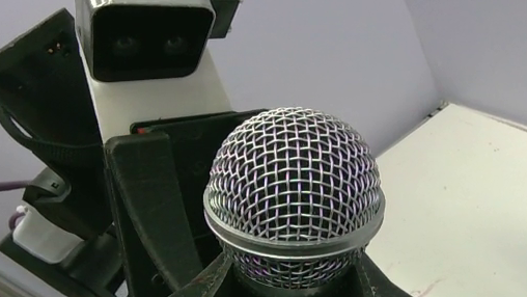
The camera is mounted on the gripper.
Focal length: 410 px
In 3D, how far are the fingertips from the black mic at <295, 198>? 5.2 cm
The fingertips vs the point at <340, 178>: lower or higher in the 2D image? lower
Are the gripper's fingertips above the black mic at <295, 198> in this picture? no
